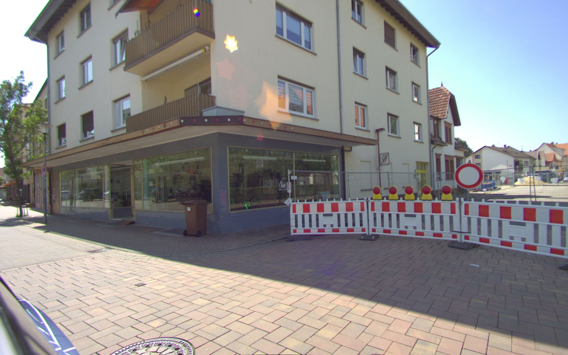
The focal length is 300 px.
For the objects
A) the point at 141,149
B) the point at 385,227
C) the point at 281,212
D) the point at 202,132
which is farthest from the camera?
the point at 141,149

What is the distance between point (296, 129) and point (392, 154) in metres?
10.8

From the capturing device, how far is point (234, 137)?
9.66m

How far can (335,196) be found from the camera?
14.1 metres

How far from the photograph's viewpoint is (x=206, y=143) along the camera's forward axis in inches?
374

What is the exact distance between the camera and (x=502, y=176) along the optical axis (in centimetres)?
5433

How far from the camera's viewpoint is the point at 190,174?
56.0ft

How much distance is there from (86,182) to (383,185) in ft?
62.2

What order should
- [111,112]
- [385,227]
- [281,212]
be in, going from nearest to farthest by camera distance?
[385,227] < [281,212] < [111,112]

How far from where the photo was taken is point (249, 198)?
50.4 feet

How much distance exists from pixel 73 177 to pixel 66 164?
1261 millimetres

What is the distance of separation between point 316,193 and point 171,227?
22.4ft

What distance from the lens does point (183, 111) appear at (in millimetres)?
9339

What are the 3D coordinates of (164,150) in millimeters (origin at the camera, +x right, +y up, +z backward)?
(-4315, 932, -11022)

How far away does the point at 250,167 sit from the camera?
52.9 ft

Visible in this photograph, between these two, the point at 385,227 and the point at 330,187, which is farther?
the point at 330,187

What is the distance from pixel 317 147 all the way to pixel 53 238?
10416 mm

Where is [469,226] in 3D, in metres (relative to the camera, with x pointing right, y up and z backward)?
(6.20, -1.60, -9.64)

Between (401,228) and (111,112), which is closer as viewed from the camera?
(401,228)

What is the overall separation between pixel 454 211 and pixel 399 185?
12.5m

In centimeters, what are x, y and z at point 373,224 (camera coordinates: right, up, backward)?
(361, -177, -1131)

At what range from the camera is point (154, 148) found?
11.5 meters

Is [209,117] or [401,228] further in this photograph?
[401,228]
